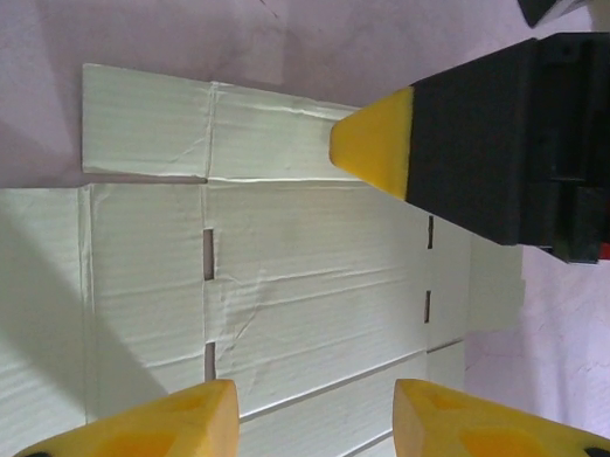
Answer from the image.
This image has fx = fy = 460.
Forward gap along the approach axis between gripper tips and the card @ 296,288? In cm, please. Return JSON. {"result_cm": 11.0}
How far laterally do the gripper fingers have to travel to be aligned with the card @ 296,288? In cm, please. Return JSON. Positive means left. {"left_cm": 0.7}
